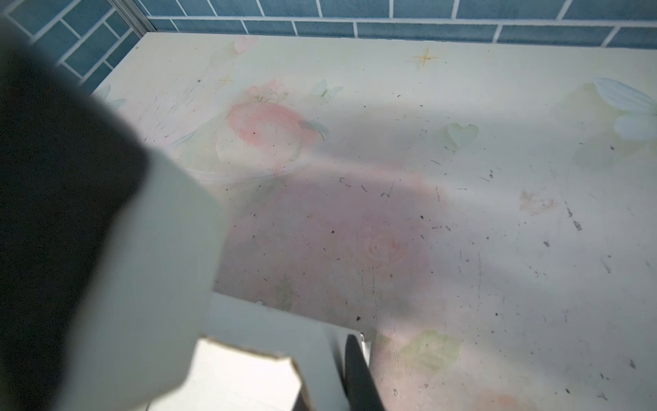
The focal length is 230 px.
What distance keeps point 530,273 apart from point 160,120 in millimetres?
558

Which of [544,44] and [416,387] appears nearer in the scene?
[416,387]

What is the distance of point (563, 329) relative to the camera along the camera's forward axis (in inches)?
7.28

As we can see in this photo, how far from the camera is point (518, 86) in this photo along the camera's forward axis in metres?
0.283

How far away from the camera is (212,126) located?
14.55 inches

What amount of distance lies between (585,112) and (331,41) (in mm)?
355

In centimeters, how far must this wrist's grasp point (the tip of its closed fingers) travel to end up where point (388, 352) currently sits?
13.4

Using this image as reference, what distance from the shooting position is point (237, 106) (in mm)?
378

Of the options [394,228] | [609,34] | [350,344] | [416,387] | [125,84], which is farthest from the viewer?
[125,84]

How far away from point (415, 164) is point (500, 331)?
17.0 cm

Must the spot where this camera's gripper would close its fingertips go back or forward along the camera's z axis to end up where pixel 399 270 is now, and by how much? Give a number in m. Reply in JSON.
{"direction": "forward", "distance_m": 0.133}

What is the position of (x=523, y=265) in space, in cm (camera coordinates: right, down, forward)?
(17.0, 4.2, 20.8)

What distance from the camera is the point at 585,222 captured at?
0.693ft

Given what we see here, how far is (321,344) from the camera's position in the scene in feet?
0.270

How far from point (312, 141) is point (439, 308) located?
9.30 inches

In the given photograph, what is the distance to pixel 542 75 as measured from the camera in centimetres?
28.2

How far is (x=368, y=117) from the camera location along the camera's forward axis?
1.024 ft

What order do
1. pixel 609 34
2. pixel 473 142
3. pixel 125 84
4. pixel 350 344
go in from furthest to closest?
1. pixel 125 84
2. pixel 609 34
3. pixel 473 142
4. pixel 350 344

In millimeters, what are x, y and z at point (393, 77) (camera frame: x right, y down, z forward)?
(84, -185, 332)

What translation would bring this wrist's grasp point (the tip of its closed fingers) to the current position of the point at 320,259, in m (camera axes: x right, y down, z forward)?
(-0.013, -0.005, 0.154)

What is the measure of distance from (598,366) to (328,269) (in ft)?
0.728

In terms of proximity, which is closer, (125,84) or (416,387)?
(416,387)

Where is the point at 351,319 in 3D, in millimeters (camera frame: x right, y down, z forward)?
(17, 92, 219)

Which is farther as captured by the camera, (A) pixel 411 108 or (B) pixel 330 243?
(A) pixel 411 108

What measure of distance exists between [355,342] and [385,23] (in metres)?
0.458

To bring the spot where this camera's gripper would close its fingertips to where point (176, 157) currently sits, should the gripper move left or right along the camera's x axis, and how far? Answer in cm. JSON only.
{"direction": "left", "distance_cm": 24.4}

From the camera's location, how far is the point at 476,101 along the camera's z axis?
11.31 inches
